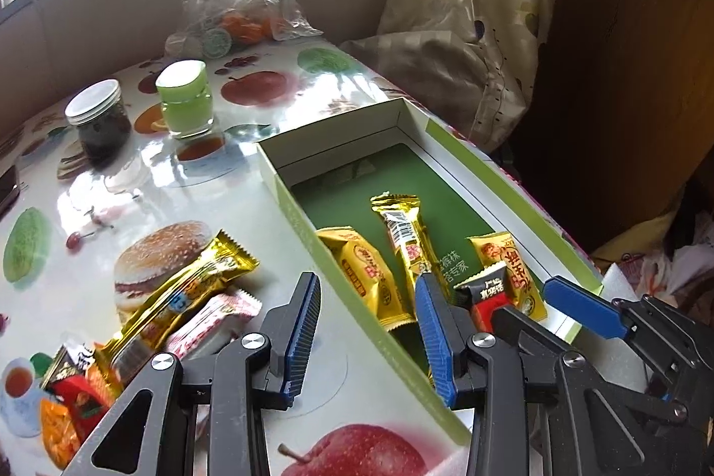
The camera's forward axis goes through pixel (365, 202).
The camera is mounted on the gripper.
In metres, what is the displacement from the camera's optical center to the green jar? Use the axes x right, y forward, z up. (-0.164, 0.240, 0.095)
